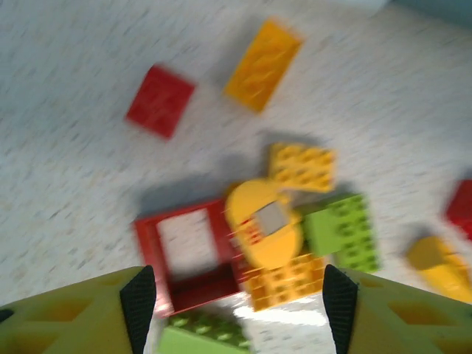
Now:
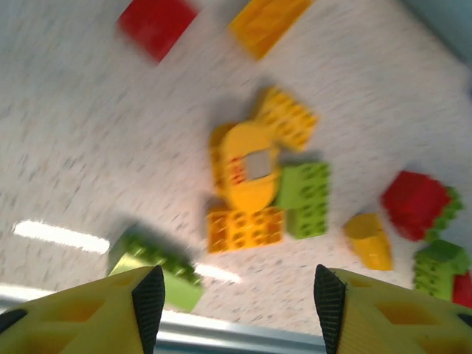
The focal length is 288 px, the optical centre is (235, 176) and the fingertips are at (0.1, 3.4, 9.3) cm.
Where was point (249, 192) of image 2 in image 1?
[271, 248]
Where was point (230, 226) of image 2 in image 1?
[269, 280]
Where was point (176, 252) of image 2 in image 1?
[220, 315]
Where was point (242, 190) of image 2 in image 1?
[262, 247]
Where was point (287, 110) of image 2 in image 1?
[298, 158]
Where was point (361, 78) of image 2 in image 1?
[382, 94]
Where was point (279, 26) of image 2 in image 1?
[273, 76]
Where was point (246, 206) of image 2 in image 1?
[271, 262]
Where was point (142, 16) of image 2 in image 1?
[148, 104]
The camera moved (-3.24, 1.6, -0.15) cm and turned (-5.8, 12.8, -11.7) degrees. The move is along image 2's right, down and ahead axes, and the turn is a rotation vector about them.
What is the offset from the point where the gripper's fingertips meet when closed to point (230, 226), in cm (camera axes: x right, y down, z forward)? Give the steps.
Same point in image 1: (269, 280)
Lens distortion: small
Corrected for the turn = (269, 280) rotated by (5.8, -12.8, 11.7) degrees = (186, 247)
Disparity in x = 186 − 230 = -44 px
Pixels from centre = 186 − 235 = -49 px
Depth = (focal length × move right − pixels from centre × move ahead) / disparity = (288 × (-3.24) − (-49) × (-0.15)) / (-44) = (-933.12 − 7.35) / (-44) = -940.47 / (-44) = 21.4 cm
Right of the camera = (x − centre x) × depth / focal length = (230 − 235) × 21.4 / 288 = -0.4 cm
Down from the camera = (y − centre y) × depth / focal length = (226 − 176) × 21.4 / 288 = 3.7 cm
From the fingertips = (right, down, depth) − fingertips = (-0.4, 3.7, 21.4) − (0.1, 3.4, 9.3) = (-0.5, 0.3, 12.1) cm
Between the fingers? no
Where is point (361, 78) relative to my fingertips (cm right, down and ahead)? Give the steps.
Same point in image 1: (382, 94)
Lens distortion: small
Corrected for the turn = (382, 94) rotated by (5.8, -12.8, 11.7) degrees = (326, 94)
Disparity in x = 326 − 361 = -35 px
Pixels from centre = 326 − 235 = 91 px
Depth = (focal length × move right − pixels from centre × move ahead) / disparity = (288 × (-3.24) − 91 × (-0.15)) / (-35) = (-933.12 − (-13.65)) / (-35) = -919.47 / (-35) = 26.3 cm
Right of the camera = (x − centre x) × depth / focal length = (361 − 235) × 26.3 / 288 = 11.5 cm
Down from the camera = (y − centre y) × depth / focal length = (78 − 176) × 26.3 / 288 = -8.9 cm
From the fingertips = (right, down, depth) − fingertips = (11.5, -8.9, 26.3) − (0.1, 3.4, 9.3) = (11.4, -12.3, 17.0) cm
Between the fingers? no
